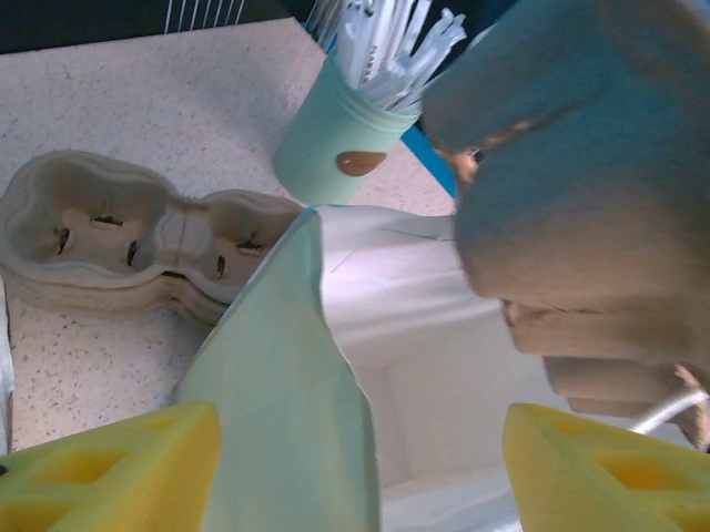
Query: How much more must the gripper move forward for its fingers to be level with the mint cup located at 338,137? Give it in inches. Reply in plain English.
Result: The remaining forward travel before the fingers are even with the mint cup located at 338,137 is 14.4 inches.
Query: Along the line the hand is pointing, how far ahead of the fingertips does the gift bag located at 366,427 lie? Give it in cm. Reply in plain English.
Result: In the pointing direction, the distance still to close between the jaws and the gift bag located at 366,427 is 1.7 centimeters.
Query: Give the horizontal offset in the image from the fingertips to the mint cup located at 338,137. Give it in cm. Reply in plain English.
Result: To be in line with the mint cup located at 338,137, the fingertips should slide 2.4 centimeters to the left.
